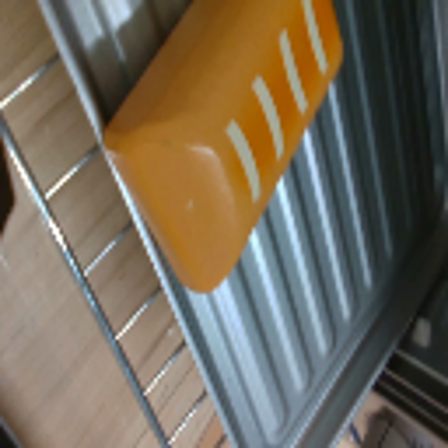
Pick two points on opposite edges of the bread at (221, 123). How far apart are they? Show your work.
Physical size ≈ 5.2 cm
Edge pixels: (141, 81), (289, 160)
Size in pixels = √((289 - 141)² + (160 - 81)²) = 168 px
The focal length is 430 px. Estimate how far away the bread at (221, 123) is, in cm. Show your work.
Depth = focal length × physical size / size in pixels = 430 × 5.2 / 168 = 13.3 cm
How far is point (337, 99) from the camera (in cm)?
20.6
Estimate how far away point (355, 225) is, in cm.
23.2
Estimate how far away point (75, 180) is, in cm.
24.6
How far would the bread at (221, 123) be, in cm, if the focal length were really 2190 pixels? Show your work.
Depth = focal length × physical size / size in pixels = 2190 × 5.2 / 168 = 67.8 cm
